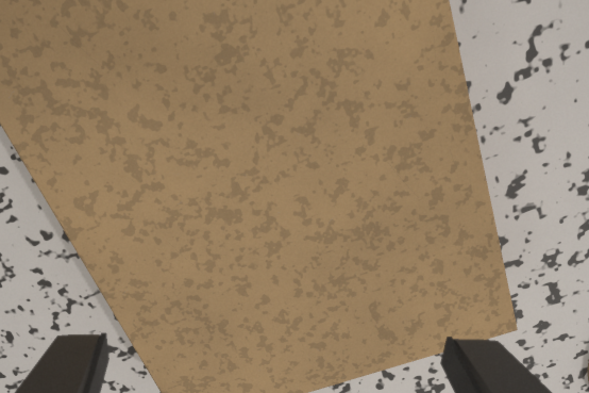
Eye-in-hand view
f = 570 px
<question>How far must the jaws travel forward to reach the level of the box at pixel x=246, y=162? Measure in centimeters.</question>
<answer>around 8.8 centimeters</answer>
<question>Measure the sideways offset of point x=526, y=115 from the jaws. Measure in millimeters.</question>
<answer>right: 98 millimeters</answer>
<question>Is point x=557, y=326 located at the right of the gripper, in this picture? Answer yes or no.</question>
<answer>yes</answer>
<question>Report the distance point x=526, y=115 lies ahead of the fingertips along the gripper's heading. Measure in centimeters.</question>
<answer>around 11.6 centimeters</answer>
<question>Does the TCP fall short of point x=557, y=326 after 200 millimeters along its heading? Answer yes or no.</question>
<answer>no</answer>
